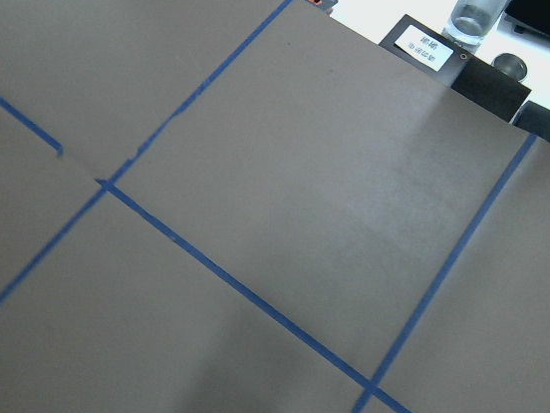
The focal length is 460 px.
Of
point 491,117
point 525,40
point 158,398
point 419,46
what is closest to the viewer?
point 158,398

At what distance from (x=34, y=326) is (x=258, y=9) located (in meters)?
0.481

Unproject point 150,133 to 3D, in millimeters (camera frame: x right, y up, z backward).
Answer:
(-151, 89, -560)

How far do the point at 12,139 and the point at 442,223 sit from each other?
518 mm

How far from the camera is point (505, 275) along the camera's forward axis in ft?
1.661

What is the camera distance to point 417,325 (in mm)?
485

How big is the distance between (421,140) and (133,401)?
436 mm

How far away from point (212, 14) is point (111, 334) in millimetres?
433

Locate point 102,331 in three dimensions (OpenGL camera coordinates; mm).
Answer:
(-183, -132, -481)

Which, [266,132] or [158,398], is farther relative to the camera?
[266,132]

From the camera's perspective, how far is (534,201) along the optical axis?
536 millimetres

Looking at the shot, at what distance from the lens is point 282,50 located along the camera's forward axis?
0.609 meters

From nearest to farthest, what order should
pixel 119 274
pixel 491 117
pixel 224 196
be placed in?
1. pixel 119 274
2. pixel 224 196
3. pixel 491 117

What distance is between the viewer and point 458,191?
0.538 m

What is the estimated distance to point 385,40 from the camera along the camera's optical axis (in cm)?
62.8

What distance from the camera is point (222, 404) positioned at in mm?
458

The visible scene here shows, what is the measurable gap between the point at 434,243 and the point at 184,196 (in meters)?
0.289

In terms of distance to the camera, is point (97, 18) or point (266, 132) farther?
point (97, 18)

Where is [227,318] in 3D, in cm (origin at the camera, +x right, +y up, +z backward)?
(-5.0, -11.9, -48.6)

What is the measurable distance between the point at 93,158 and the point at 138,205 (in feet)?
0.281

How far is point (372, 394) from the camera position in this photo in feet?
1.516

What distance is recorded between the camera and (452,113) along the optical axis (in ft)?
1.883
